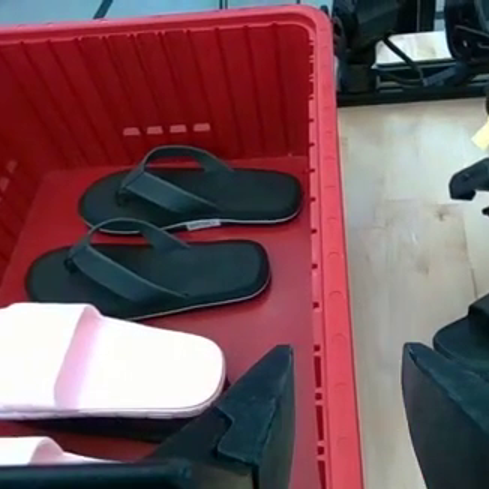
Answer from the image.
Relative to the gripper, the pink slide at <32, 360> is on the left.
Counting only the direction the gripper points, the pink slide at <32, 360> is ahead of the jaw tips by 271 mm.
